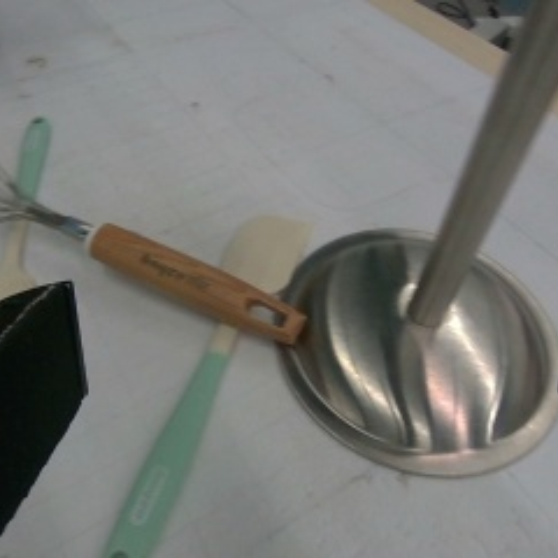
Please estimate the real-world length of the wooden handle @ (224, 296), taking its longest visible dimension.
11.8 cm
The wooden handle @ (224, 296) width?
2.2 cm
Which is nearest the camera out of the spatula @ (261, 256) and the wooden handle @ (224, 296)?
the wooden handle
